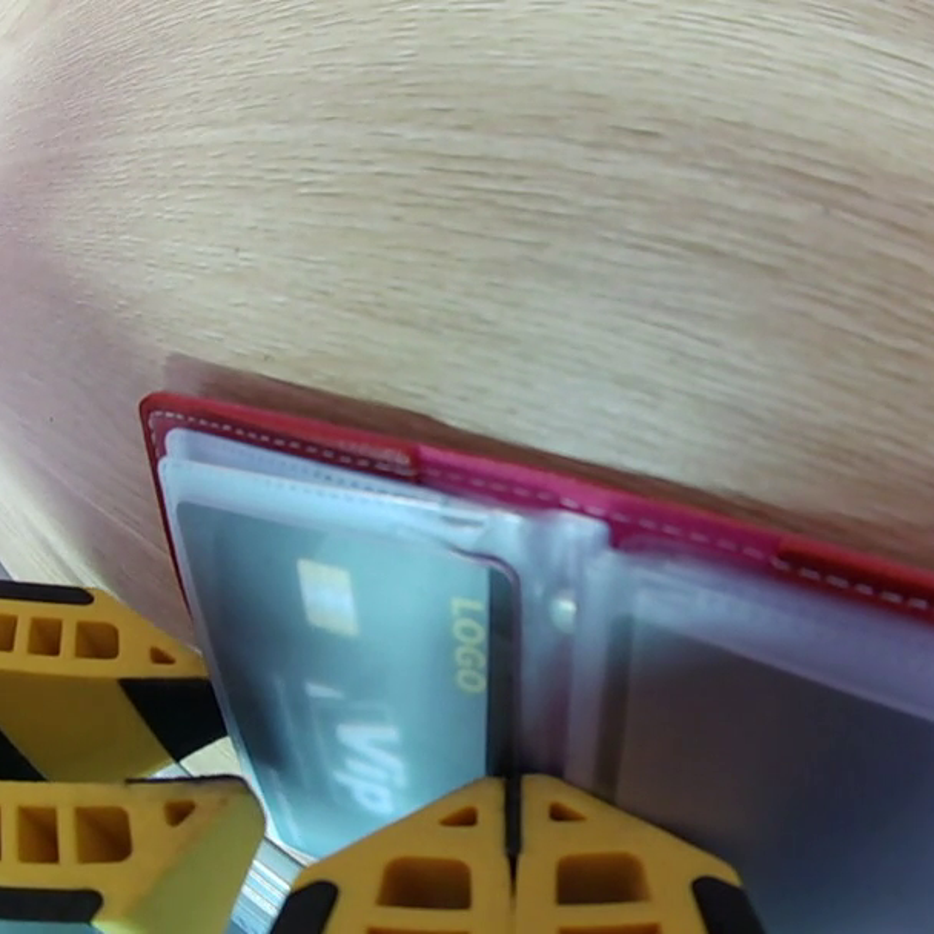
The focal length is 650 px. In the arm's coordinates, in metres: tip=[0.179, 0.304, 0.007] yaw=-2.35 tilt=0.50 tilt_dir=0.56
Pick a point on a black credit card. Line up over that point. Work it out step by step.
Black credit card: pixel (363, 650)
Where the gripper would land: (538, 782)
Error right in the image ~ -0.022 m
Error up in the image ~ 0.024 m
Image right, in the arm's axes = (cos(yaw), sin(yaw)) = (cos(-2.35), sin(-2.35)) = (-0.703, -0.711)
Image up, in the arm's axes = (-sin(yaw), cos(yaw)) = (0.711, -0.703)
Move = error right * image right + error up * image up = -0.022 * (-0.703, -0.711) + 0.024 * (0.711, -0.703) = (0.033, -0.001) m
Goal = tip + move = (0.179, 0.304) + (0.033, -0.001) = (0.212, 0.303) m
Distance to move = sqrt(0.033**2 + (-0.001)**2) = 0.033 m
Already lined up (within 0.02 m)? 0.033 >= 0.02, so no
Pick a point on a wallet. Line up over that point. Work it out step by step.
Wallet: pixel (423, 618)
Where the gripper would land: (538, 782)
Error right in the image ~ -0.013 m
Error up in the image ~ 0.033 m
Image right, in the arm's axes = (cos(yaw), sin(yaw)) = (cos(-2.35), sin(-2.35)) = (-0.703, -0.711)
Image up, in the arm's axes = (-sin(yaw), cos(yaw)) = (0.711, -0.703)
Move = error right * image right + error up * image up = -0.013 * (-0.703, -0.711) + 0.033 * (0.711, -0.703) = (0.033, -0.014) m
Goal = tip + move = (0.179, 0.304) + (0.033, -0.014) = (0.212, 0.290) m
Distance to move = sqrt(0.033**2 + (-0.014)**2) = 0.036 m
Already lined up (within 0.02 m)? 0.036 >= 0.02, so no
